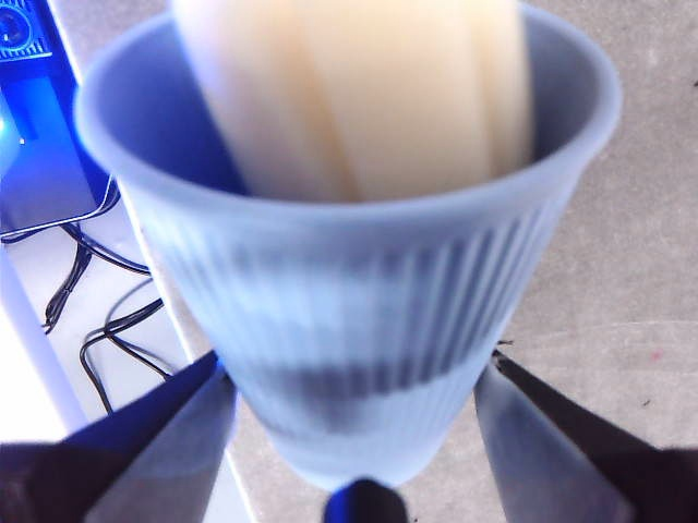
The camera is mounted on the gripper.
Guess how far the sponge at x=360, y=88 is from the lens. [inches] About 4.1 in
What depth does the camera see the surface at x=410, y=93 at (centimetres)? About 10.3 cm
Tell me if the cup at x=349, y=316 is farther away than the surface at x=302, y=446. Nope
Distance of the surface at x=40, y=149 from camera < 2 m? Yep
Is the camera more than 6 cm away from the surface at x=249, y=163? Yep
